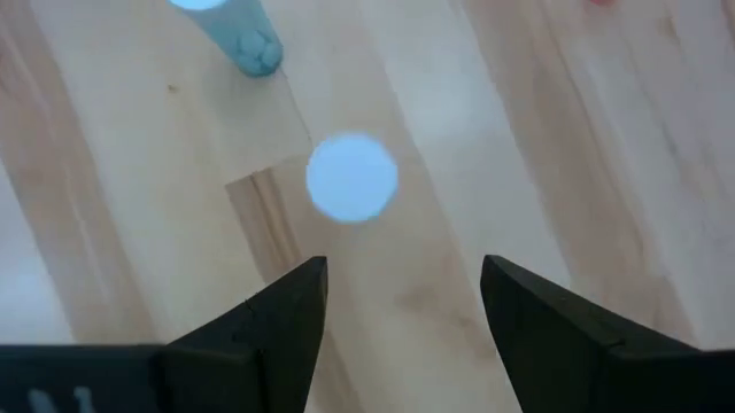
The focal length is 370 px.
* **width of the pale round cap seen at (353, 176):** 0.027 metres
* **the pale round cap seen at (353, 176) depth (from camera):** 0.109 metres
